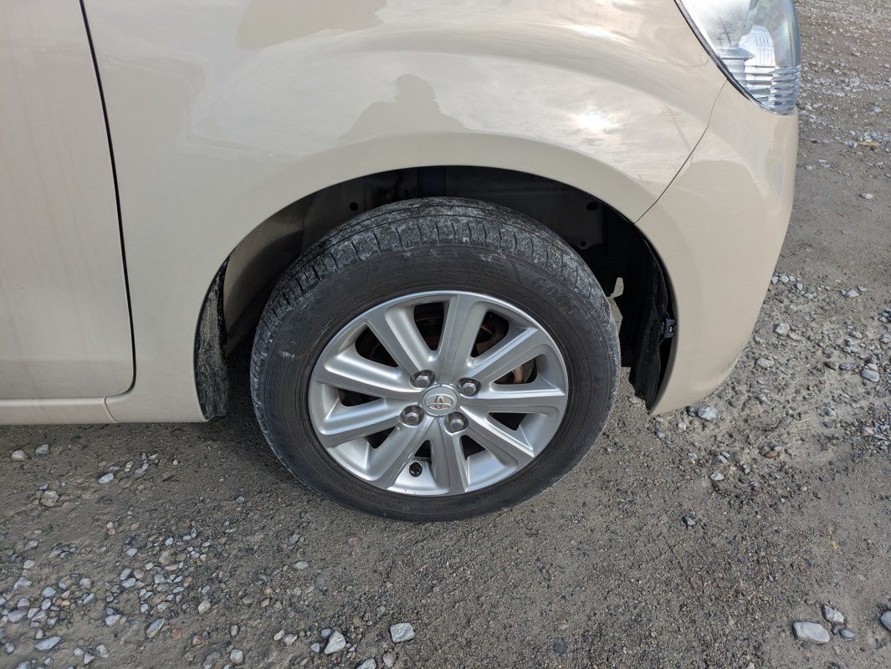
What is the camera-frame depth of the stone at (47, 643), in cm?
92.1
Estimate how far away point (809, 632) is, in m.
0.951
